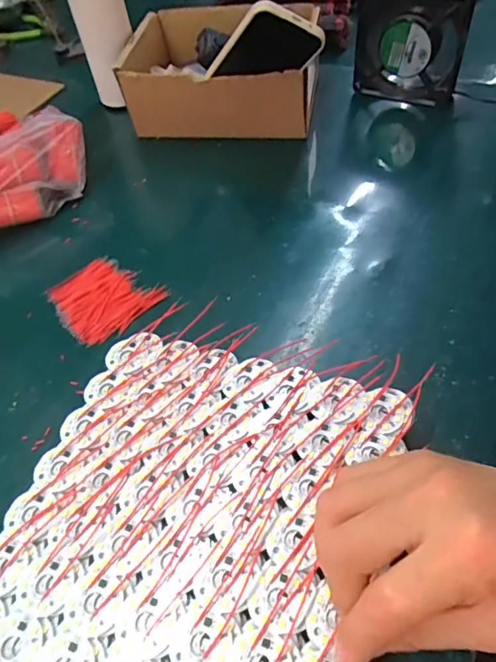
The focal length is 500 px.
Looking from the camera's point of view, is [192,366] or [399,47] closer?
[192,366]

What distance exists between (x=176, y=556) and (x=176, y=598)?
21 mm

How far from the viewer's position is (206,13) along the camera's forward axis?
2.044ft

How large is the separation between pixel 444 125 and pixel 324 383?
0.43 metres

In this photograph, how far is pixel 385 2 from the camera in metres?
0.55

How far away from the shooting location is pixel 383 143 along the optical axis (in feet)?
2.14

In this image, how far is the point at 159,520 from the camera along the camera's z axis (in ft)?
0.96

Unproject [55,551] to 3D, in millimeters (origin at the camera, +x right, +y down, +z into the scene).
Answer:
(-110, 126, 287)

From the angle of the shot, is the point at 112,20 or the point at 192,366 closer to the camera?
the point at 192,366

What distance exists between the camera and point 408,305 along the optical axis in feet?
1.38

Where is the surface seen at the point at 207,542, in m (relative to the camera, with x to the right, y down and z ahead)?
(-0.023, 0.118, 0.281)

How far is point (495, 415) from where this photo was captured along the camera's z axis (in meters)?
0.35

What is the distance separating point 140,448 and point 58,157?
354 millimetres

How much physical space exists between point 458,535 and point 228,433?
164mm

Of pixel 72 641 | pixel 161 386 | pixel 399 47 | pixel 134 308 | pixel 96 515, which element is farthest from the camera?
pixel 399 47

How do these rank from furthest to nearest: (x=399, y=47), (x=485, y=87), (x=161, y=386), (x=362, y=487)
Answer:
(x=485, y=87) > (x=399, y=47) > (x=161, y=386) > (x=362, y=487)

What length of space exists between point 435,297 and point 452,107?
0.31m

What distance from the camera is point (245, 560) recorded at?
273 mm

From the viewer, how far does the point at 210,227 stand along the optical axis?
0.51 meters

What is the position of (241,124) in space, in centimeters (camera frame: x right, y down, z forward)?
(-0.7, -23.4, 57.3)

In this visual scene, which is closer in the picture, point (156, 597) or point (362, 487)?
point (362, 487)

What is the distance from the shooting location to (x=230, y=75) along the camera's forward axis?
536 mm

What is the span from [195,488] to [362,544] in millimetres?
124
